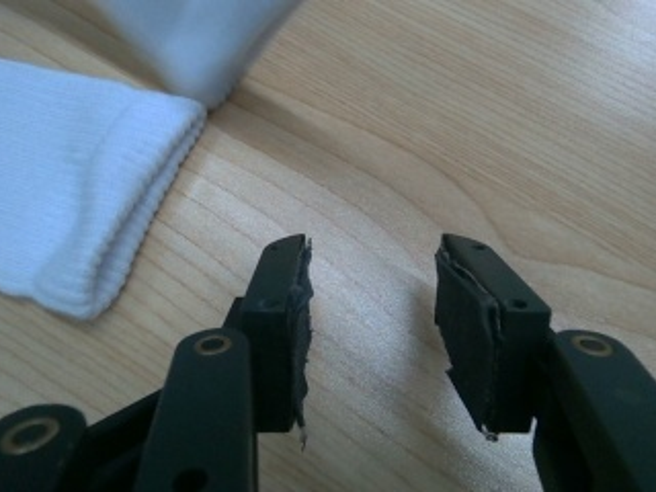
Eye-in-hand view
Relative to the point at <37, 339>, how far back does the point at <279, 119> sit? In m, please.
Answer: 0.024
What's the range from the camera to the point at <185, 179>? In m, please.
Answer: 0.136
How far does the point at <630, 222> lie from the point of view of this shot? In m, please.
Answer: 0.127
Give the depth of the point at <396, 101> relative to the camera. In m, please.
Answer: 0.145
Estimate the true distance between the point at <185, 179> and the point at <310, 259>. In m, please.
Answer: 0.047
Tell me the distance from the viewpoint to the point at <310, 259>. In m, please.
Answer: 0.124
From where this photo was taken, how far away is the point at <7, 290>? In m, please.
Answer: 0.123
